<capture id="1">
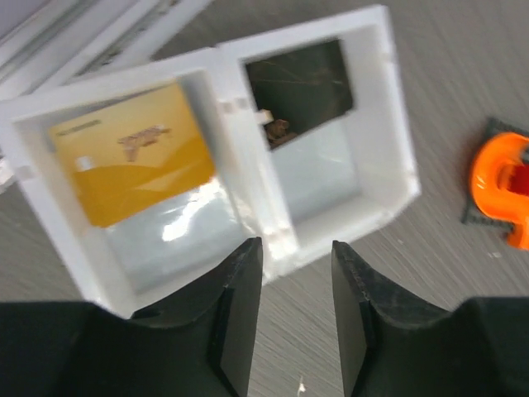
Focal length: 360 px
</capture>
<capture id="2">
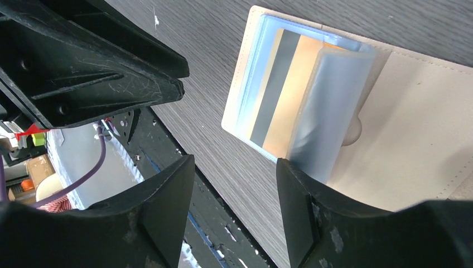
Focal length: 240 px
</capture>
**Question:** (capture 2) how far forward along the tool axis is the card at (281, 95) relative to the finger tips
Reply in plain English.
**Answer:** I'd say 4.9 centimeters.

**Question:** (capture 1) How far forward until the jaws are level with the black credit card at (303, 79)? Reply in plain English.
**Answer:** About 16.2 centimeters.

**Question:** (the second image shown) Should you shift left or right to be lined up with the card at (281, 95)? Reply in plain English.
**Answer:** Confirmed: right.

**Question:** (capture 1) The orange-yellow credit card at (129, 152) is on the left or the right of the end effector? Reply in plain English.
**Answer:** Left!

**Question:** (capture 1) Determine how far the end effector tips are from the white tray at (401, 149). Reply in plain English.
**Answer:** Around 15.7 centimeters, I'd say.

